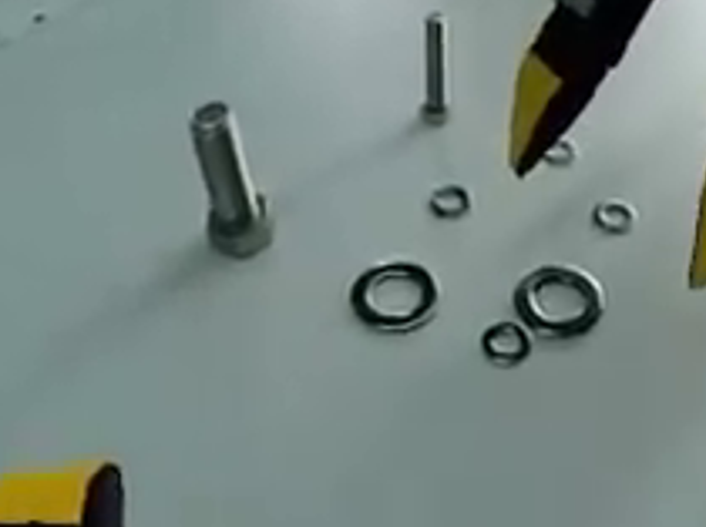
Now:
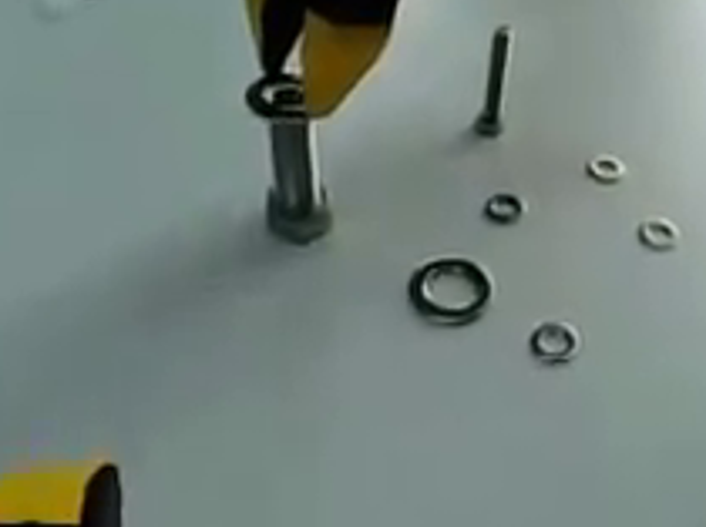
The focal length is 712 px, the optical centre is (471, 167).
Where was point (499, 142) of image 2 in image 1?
[444, 132]
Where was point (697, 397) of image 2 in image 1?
[658, 389]
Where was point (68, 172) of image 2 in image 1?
[23, 207]
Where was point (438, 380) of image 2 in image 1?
[386, 391]
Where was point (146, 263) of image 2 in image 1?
[97, 293]
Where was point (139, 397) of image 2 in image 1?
[96, 430]
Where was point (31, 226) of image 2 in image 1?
out of view
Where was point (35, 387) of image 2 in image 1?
out of view
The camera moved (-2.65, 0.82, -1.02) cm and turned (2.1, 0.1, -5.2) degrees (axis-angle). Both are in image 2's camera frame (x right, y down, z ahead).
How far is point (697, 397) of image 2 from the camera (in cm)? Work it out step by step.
Same point in image 1: (658, 389)
Lens distortion: too large to triangulate
Depth by eye ~ 25.5 cm
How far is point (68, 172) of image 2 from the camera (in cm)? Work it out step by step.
Same point in image 1: (23, 207)
Lens distortion: too large to triangulate
Depth by eye ~ 32.4 cm
